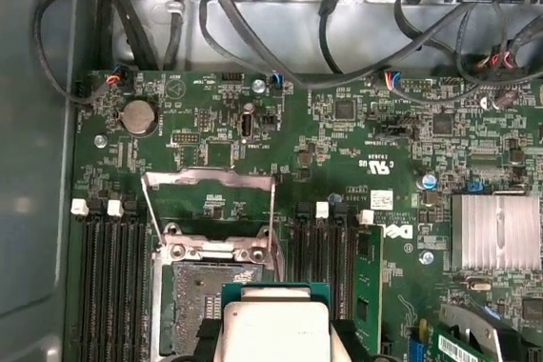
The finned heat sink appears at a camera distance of 0.209 metres.
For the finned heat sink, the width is 0.047 metres.
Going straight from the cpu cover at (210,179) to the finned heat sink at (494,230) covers 0.164 metres.
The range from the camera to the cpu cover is 0.226 metres.
